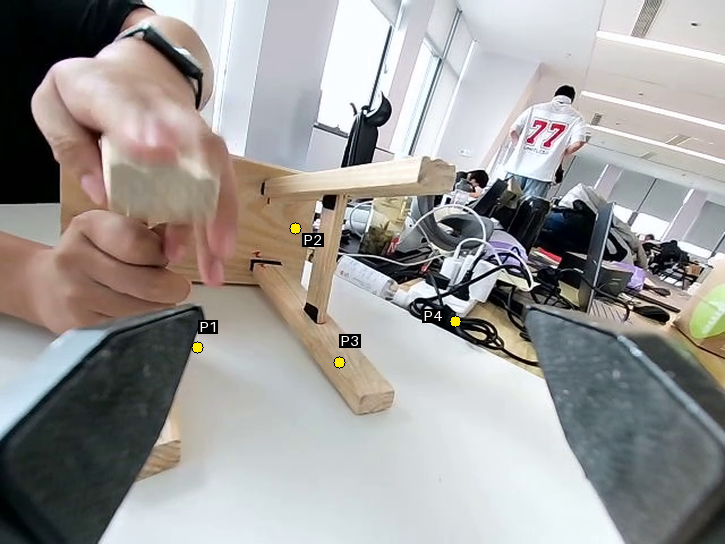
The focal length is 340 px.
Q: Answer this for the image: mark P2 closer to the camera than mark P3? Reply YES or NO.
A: NO
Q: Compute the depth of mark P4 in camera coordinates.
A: roughly 47.1 cm
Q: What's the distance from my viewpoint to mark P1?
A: roughly 29.5 cm
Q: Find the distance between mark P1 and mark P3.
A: roughly 12.2 cm
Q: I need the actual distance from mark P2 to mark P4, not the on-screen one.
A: roughly 24.6 cm
